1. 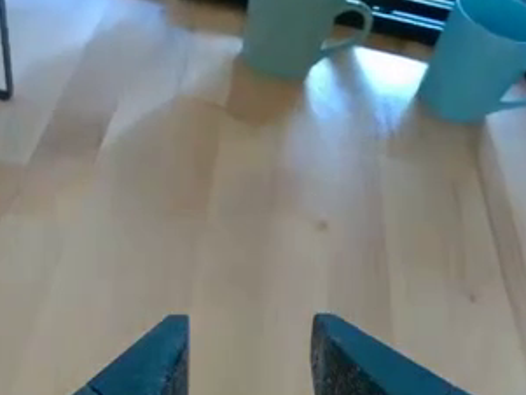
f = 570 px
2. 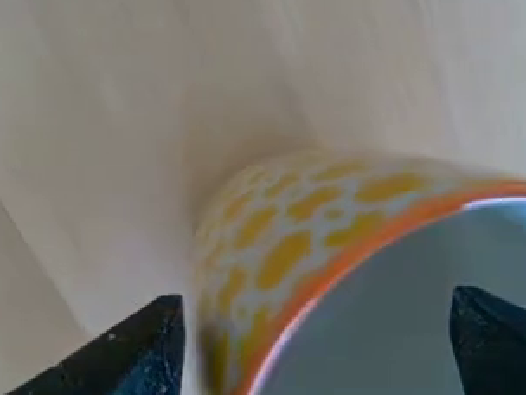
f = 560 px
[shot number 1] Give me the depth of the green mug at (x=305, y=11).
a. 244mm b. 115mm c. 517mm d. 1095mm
c. 517mm
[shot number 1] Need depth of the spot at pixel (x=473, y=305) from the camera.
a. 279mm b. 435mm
b. 435mm
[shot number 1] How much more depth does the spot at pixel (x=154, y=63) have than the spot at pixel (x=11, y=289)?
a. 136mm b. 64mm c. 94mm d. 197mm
d. 197mm
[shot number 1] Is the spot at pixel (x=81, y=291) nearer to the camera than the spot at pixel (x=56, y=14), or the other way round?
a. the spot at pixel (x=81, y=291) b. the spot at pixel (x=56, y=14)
a. the spot at pixel (x=81, y=291)
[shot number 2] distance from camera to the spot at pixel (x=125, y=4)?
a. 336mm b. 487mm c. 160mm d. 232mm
c. 160mm
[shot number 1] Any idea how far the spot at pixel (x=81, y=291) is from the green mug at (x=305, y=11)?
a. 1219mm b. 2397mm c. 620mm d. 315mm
d. 315mm
